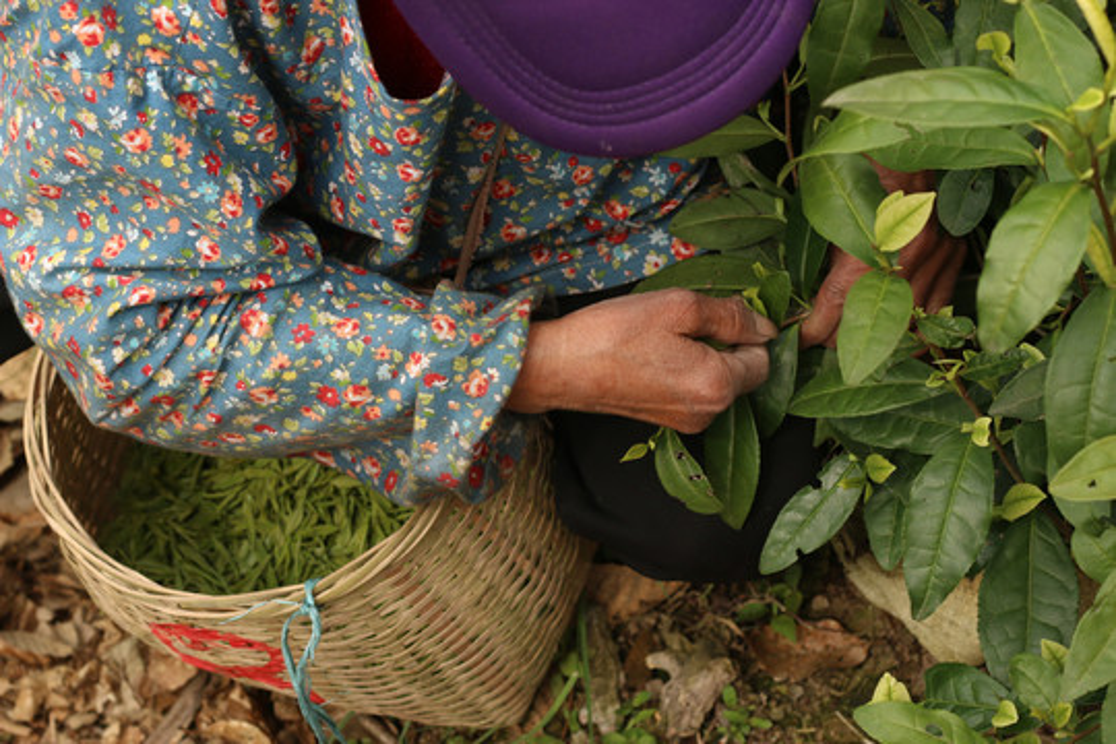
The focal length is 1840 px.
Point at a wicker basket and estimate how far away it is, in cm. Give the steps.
Position in the image: (377, 606)
Opposite edges: (42, 511), (559, 639)
Span in pixels = √((559 − 42)² + (639 − 511)²) = 533 px
Real span ≈ 33.5 cm
Distance from the camera = focal length × real span / span in pixels = 1840 × 33.5 / 533 = 115.6 cm
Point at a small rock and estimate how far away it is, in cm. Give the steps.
Position in the image: (933, 629)
Opposite edges: (842, 561), (982, 652)
Span in pixels = √((982 − 842)² + (652 − 561)²) = 167 px
Real span ≈ 10.8 cm
Distance from the camera = focal length × real span / span in pixels = 1840 × 10.8 / 167 = 119.0 cm
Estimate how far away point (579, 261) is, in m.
1.151
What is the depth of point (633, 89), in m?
0.848
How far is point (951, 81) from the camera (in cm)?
76.2
